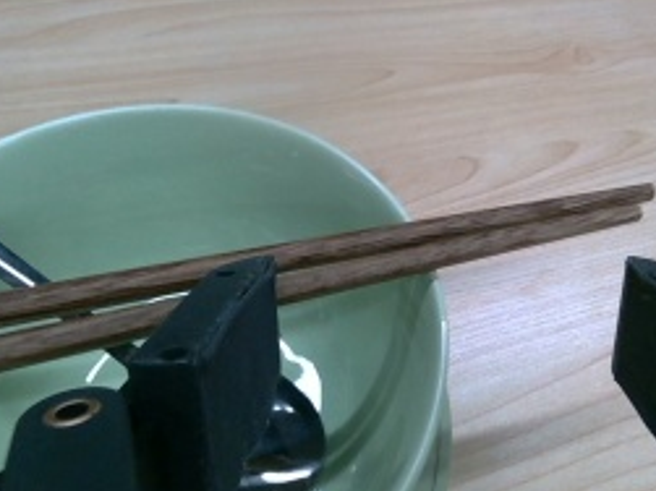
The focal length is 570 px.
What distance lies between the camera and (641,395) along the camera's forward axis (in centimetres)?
8.6

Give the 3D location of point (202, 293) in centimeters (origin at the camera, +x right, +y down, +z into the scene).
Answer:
(-1.8, 0.7, 8.6)

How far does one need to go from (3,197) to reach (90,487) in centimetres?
10.3

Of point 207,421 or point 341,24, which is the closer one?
point 207,421

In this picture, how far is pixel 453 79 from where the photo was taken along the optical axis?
0.884 ft

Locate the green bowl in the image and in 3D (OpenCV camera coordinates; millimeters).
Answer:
(231, 173), at (-25, -19, 154)

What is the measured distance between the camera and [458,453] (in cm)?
16.7

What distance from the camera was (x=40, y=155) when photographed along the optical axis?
14.2 centimetres

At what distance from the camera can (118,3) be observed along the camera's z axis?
11.40 inches

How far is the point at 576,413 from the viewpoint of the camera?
0.175m

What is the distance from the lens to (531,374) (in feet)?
0.599

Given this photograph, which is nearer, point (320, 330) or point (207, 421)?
point (207, 421)

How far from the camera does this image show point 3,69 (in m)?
0.259

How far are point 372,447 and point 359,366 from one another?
0.072 ft

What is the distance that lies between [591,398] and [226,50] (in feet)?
0.709

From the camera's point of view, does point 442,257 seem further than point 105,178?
No

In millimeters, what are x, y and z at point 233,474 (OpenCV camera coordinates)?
(-12, 30, 76)

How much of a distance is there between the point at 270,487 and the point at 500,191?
0.483 feet
